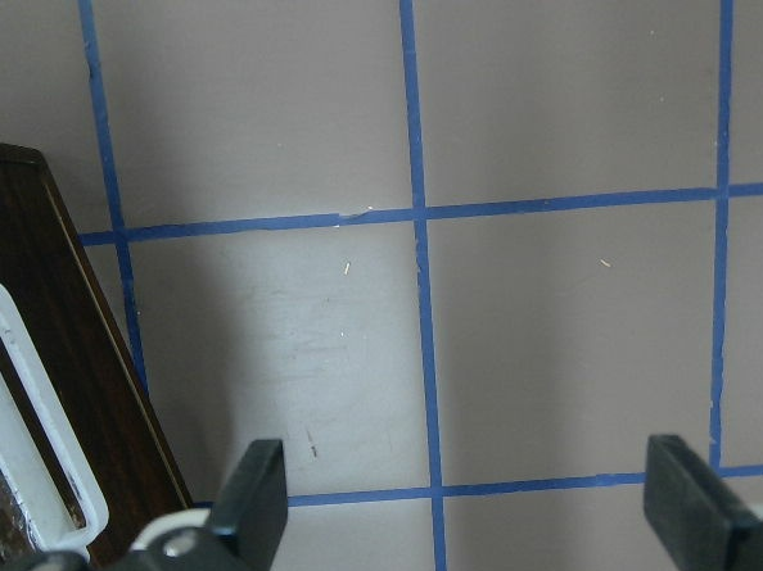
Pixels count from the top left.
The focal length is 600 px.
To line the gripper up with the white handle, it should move 22 centimetres to the left and 12 centimetres down.
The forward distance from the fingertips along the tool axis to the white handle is 15 centimetres.
